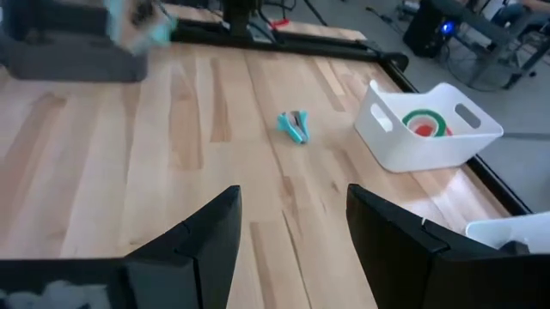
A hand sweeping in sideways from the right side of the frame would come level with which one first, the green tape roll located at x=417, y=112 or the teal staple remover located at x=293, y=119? the green tape roll
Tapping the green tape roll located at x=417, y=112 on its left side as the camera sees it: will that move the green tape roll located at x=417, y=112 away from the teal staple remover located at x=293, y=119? yes
